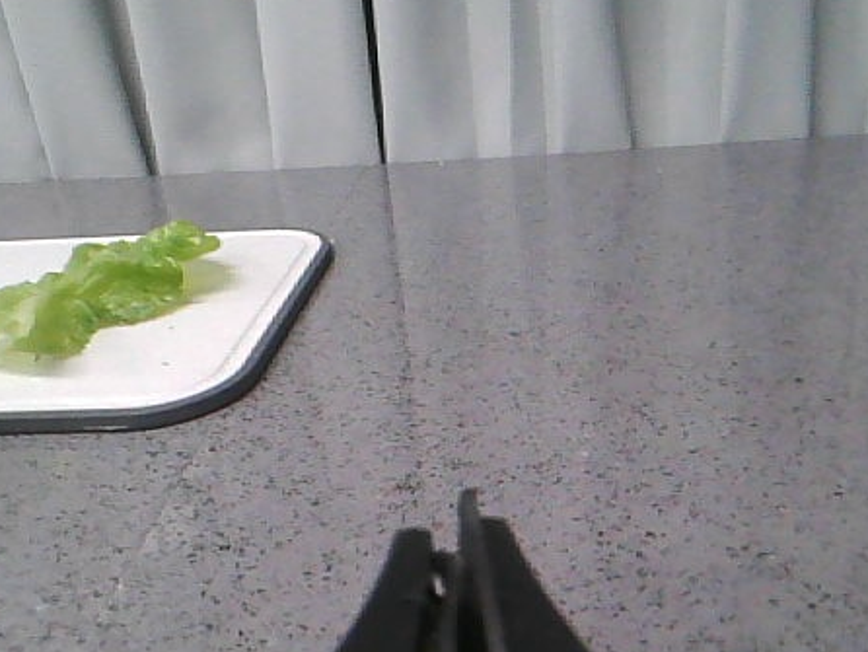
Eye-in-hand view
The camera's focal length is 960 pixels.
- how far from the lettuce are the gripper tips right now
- about 41.4 centimeters
